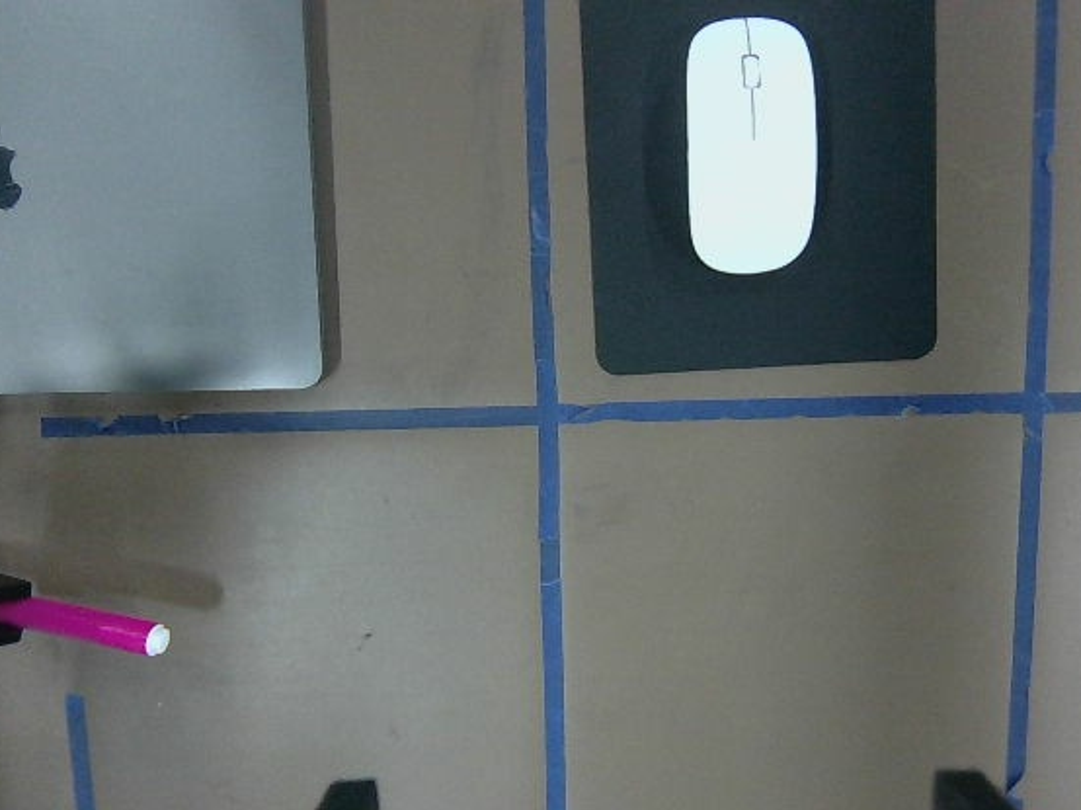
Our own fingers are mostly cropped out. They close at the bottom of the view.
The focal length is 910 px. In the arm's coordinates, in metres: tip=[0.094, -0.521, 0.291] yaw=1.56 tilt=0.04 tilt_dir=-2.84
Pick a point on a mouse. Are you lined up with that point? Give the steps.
Mouse: pixel (750, 63)
Spot straight below the gripper: (616, 539)
Error right in the image ≈ 0.063 m
Error up in the image ≈ 0.217 m
Image right, in the arm's axes = (cos(yaw), sin(yaw)) = (cos(1.56), sin(1.56)) = (0.011, 1.000)
Image up, in the arm's axes = (-sin(yaw), cos(yaw)) = (-1.000, 0.011)
Move = error right × image right + error up × image up = 0.063 × (0.011, 1.000) + 0.217 × (-1.000, 0.011) = (-0.216, 0.065) m
Target = tip + move = (0.094, -0.521) + (-0.216, 0.065) = (-0.122, -0.456) m
Distance to move = √((-0.216)² + 0.065²) = 0.226 m
Lined up (within 0.02 m)? 0.226 ≥ 0.02, so no
